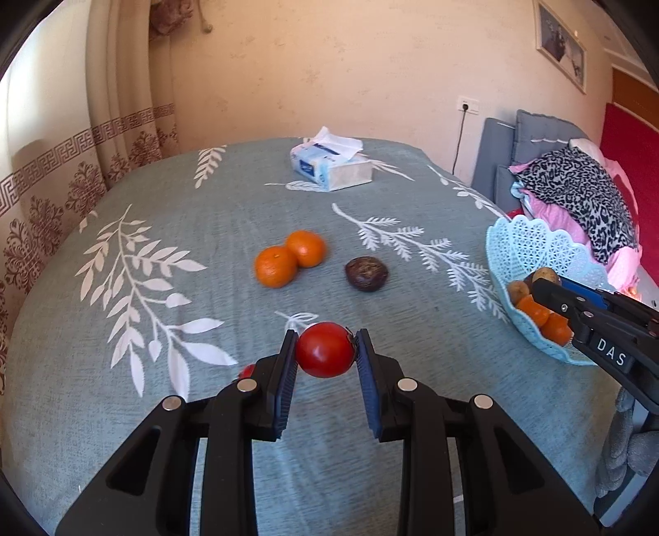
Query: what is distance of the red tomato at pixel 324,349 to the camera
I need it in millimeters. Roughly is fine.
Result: That's 105 millimeters.
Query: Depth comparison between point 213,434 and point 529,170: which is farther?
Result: Point 529,170 is more distant.
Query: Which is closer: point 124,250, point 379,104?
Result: I'd say point 124,250.
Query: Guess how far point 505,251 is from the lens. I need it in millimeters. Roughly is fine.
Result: The depth is 258 millimeters.
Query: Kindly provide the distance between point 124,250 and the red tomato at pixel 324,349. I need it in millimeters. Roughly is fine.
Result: Estimated: 321 millimeters.
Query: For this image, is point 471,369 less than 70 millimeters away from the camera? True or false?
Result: false
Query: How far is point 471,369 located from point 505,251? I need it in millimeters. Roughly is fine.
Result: roughly 169 millimeters
